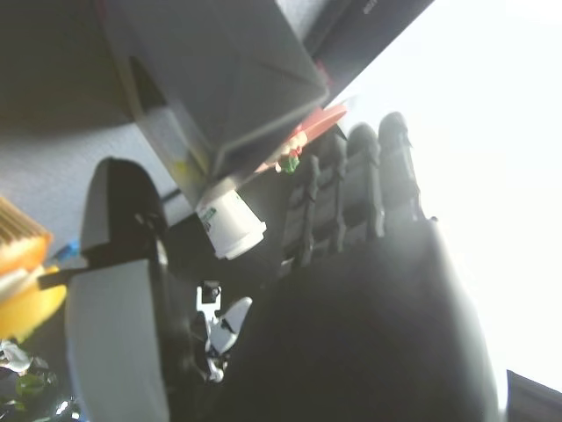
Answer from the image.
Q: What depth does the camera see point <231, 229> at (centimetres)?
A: around 42 cm
